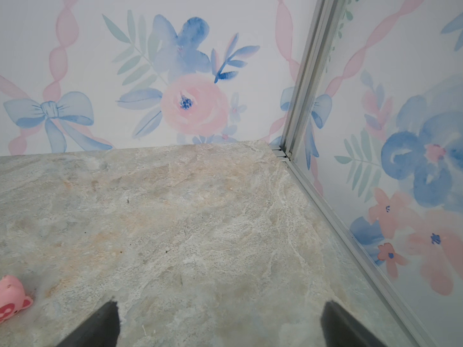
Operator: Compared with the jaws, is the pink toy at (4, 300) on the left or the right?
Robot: Left
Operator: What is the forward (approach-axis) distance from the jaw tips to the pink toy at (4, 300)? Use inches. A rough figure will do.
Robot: 3 in
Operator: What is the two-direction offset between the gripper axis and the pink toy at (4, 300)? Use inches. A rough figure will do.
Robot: 8 in to the left, 4 in down
